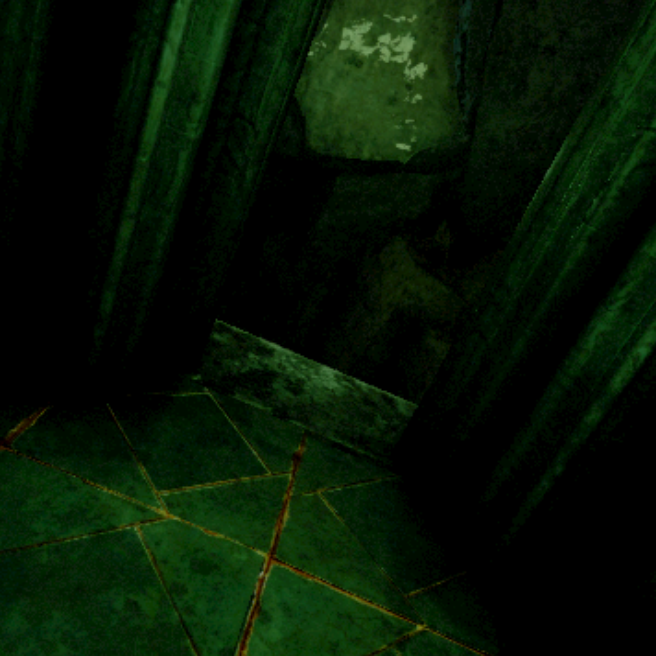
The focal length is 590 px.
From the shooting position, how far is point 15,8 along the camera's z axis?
175cm

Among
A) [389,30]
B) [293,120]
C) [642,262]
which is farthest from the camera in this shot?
[293,120]

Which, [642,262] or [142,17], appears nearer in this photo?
[142,17]

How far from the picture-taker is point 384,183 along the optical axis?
32.7 feet

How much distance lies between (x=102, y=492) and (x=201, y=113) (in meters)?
1.38

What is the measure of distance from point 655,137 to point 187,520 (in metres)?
2.20

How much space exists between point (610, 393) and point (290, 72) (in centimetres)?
174

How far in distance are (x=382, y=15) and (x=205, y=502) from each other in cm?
801

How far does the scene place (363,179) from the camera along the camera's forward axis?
995 centimetres

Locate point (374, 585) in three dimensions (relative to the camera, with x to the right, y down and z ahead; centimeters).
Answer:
(17, 97, 221)

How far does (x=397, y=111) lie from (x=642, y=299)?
24.8 ft

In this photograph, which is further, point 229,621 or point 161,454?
point 161,454

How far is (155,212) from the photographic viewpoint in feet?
7.13

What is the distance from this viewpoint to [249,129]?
8.13ft

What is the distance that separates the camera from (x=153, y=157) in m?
2.08

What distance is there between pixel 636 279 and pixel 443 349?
253 inches

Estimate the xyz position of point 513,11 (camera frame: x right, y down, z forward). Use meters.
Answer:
(2.68, -4.62, 8.94)

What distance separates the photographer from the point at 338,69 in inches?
345

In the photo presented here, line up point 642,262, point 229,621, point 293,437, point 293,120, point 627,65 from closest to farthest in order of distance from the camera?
1. point 229,621
2. point 642,262
3. point 627,65
4. point 293,437
5. point 293,120

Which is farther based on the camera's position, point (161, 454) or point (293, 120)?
point (293, 120)

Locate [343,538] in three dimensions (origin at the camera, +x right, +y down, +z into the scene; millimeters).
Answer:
(57, 854, 2364)

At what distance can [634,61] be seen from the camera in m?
2.30

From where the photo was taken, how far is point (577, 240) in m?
2.41
